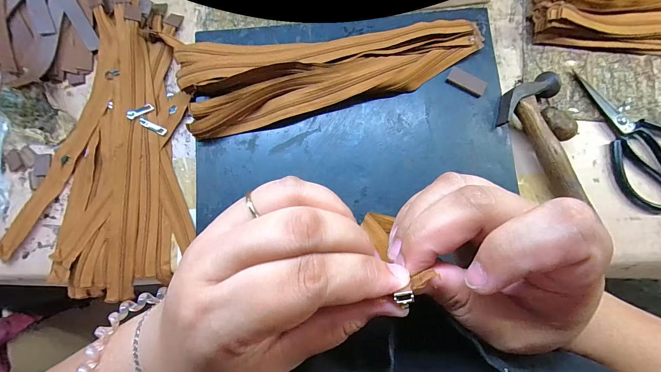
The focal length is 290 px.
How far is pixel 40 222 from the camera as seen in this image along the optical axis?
0.39m

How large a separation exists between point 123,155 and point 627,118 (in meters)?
0.67

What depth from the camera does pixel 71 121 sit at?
407mm

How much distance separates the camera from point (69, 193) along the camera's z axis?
0.39m

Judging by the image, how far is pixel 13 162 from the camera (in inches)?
15.63

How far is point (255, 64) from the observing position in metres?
0.37

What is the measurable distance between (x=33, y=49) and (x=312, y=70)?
0.39 meters

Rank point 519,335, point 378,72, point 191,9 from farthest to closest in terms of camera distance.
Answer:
point 191,9 > point 378,72 > point 519,335

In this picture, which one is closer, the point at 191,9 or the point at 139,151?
the point at 139,151

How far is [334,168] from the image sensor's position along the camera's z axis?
0.37 metres

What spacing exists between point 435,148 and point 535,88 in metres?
0.14

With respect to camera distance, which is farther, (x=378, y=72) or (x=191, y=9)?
(x=191, y=9)

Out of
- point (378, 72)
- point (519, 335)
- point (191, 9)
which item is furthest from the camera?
point (191, 9)

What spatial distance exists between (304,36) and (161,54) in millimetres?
206

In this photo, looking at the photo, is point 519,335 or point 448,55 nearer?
point 519,335

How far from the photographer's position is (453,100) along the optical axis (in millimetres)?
379

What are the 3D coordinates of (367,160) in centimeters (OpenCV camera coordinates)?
(4.8, -3.2, 37.1)

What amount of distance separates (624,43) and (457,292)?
492 millimetres

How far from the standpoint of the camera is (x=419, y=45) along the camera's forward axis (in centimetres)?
37.4

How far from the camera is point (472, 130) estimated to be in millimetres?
374

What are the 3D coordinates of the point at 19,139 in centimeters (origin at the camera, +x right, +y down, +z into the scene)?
(-43.4, -6.5, 40.3)

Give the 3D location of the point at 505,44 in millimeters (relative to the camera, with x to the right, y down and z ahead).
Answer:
(249, -202, 411)

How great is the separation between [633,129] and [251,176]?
503 millimetres
